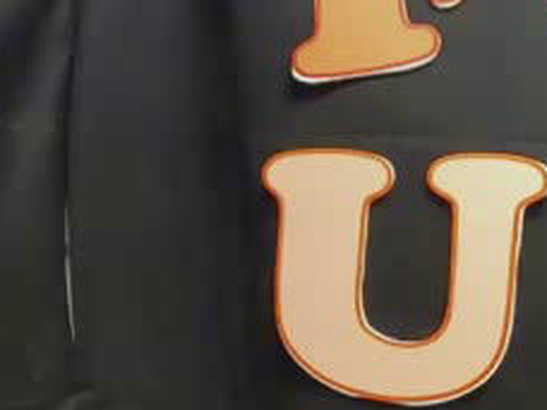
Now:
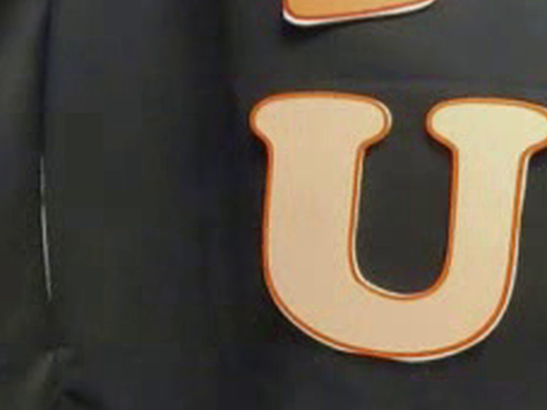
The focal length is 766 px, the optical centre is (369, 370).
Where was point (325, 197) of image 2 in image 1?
[332, 250]
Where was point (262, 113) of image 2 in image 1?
[273, 169]
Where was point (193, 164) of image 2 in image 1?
[208, 216]
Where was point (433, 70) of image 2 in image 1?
[433, 126]
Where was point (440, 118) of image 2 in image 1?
[440, 173]
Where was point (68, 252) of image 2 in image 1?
[91, 299]
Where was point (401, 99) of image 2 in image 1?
[403, 155]
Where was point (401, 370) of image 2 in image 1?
out of view
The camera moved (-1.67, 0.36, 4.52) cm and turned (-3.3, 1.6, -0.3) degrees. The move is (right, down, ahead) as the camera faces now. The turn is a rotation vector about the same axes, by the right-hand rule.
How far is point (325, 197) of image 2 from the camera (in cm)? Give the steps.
Same point in image 1: (332, 250)
Lens distortion: too large to triangulate
Depth by eye ≈ 81.0 cm
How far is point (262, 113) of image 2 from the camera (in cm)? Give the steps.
Same point in image 1: (273, 169)
Lens distortion: too large to triangulate
Depth by eye ≈ 81.7 cm
